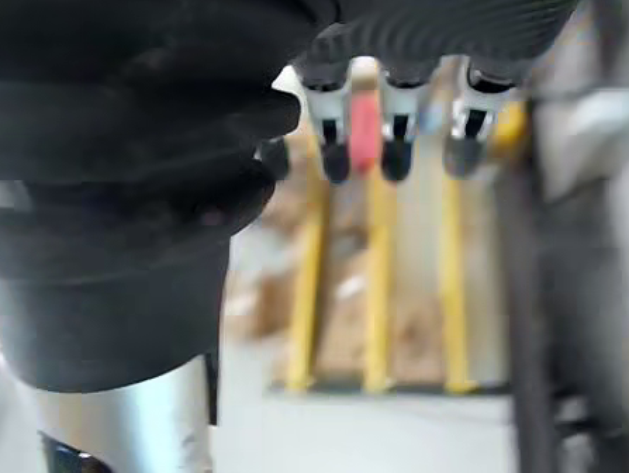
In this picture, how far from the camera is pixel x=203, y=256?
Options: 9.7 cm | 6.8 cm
6.8 cm
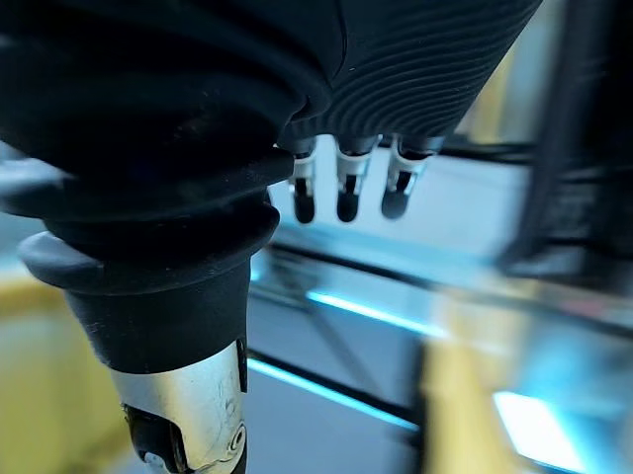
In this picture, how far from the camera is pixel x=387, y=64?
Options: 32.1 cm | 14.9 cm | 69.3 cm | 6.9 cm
6.9 cm
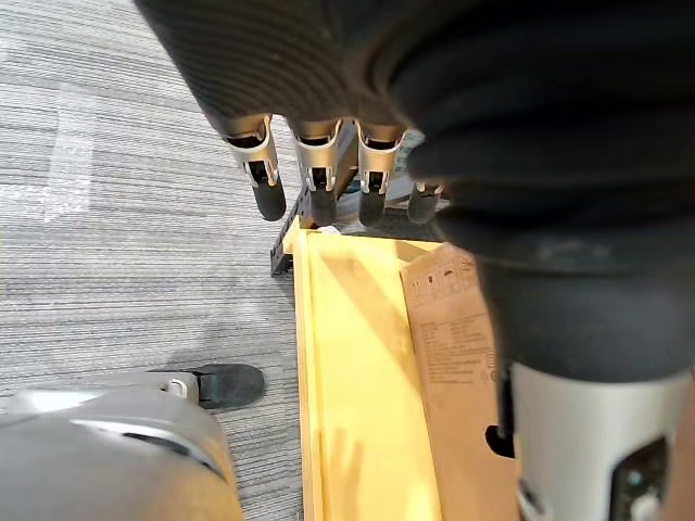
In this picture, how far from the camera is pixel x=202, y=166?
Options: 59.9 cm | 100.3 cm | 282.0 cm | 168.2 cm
59.9 cm
